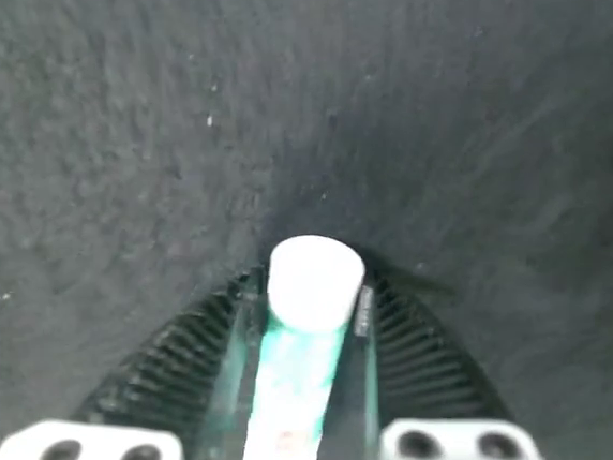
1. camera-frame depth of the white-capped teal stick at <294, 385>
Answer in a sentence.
Relative to the camera, the white-capped teal stick at <294, 385> sits at a depth of 0.126 metres.
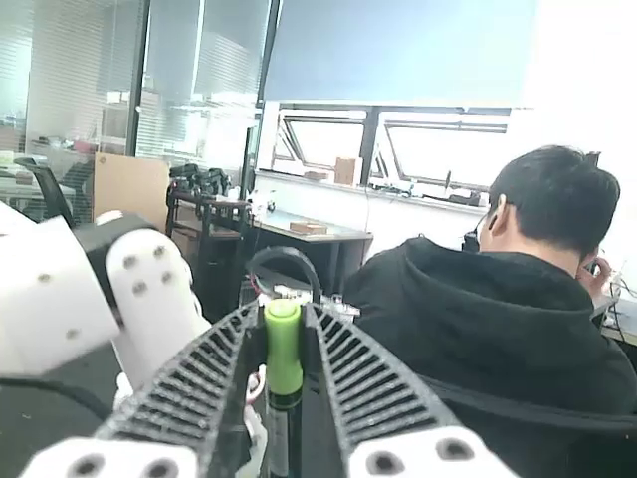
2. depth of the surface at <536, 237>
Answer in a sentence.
Relative to the camera, the surface at <536, 237> sits at a depth of 0.709 metres.
